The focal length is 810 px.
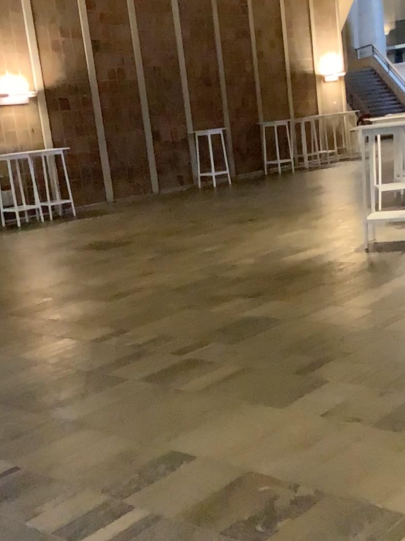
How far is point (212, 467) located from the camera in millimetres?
3382

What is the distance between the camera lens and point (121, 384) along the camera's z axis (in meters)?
4.59

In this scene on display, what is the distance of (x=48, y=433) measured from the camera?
397 centimetres

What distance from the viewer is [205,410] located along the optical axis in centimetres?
404

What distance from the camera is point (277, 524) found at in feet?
9.33

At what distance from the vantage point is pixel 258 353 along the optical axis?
15.9 ft

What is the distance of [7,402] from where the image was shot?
14.7 ft

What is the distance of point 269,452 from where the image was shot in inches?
136
